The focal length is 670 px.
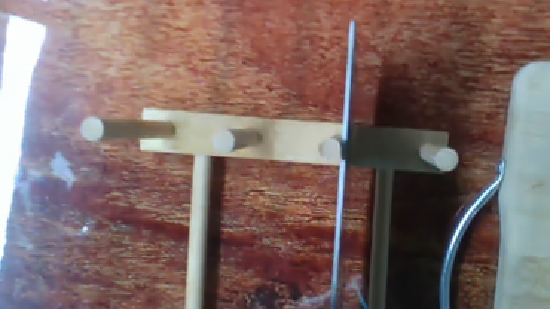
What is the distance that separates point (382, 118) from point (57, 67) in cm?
17.4

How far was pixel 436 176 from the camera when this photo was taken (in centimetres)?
34.7

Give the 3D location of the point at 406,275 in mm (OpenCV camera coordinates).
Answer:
(70, 64, 350)

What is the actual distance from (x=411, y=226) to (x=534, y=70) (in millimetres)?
102

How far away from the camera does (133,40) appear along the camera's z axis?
0.365 metres

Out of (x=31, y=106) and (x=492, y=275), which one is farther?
(x=31, y=106)

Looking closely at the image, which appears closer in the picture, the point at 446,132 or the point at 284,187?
the point at 446,132

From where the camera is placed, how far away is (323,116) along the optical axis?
13.97 inches

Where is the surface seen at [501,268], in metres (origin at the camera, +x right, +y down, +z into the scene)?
(0.116, 0.058, 0.333)

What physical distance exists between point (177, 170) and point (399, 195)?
4.65 inches

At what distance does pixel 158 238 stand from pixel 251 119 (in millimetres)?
82

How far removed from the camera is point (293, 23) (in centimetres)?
35.5

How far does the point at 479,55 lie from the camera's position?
1.129 feet

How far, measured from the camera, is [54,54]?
1.213 feet

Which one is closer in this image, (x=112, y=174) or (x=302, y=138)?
(x=302, y=138)

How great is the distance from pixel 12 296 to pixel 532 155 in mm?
282

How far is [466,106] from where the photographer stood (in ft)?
1.133

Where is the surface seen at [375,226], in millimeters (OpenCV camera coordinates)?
(53, 38, 349)

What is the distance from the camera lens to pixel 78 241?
0.370 metres

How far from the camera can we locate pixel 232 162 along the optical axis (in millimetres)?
360
